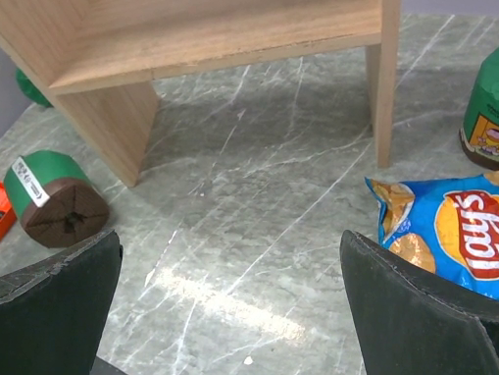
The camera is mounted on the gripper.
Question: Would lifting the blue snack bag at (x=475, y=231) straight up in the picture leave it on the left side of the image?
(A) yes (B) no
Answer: (B)

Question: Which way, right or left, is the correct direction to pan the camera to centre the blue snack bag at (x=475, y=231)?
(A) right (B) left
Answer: (A)

